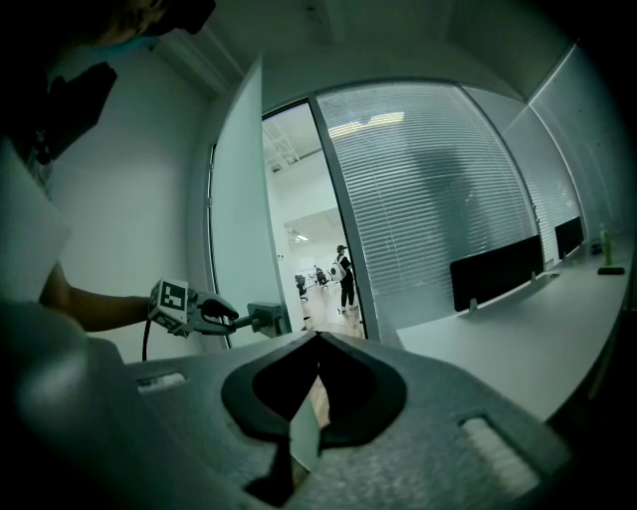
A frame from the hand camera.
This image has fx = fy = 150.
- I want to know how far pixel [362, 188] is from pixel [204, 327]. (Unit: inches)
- 31.5 in
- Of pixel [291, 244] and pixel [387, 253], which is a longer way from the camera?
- Pixel [291, 244] is the farther one.
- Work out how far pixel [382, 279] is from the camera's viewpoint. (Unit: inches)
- The depth is 26.0 in.
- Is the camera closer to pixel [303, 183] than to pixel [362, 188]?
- Nope.
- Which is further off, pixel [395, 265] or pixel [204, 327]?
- Farther: pixel [395, 265]
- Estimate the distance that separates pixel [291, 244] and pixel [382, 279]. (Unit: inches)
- 104.3 in or so.
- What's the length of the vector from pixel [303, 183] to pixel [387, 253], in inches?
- It's about 99.3 in.
